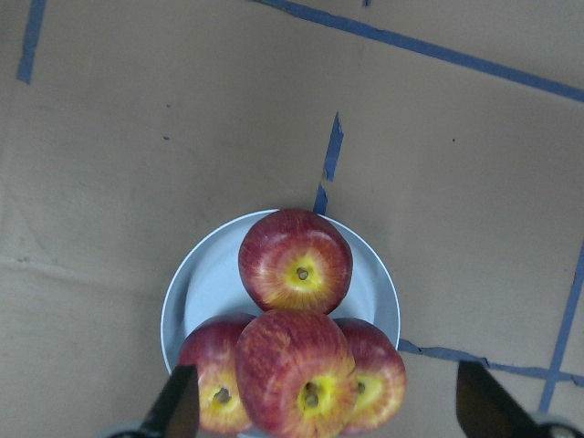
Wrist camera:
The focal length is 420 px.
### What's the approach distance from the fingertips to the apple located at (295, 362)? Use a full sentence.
Looking down the gripper's axis, the fingertips are behind the apple located at (295, 362) by 5.1 cm.

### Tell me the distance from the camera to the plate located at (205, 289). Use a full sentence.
Relative to the camera, the plate located at (205, 289) sits at a depth of 32.9 cm.

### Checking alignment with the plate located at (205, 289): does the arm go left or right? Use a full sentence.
To line up with the plate located at (205, 289), the gripper must shift left.

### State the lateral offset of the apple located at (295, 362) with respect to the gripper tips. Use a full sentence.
For the fingers to line up with the apple located at (295, 362), the hand should shift 1.2 cm to the left.

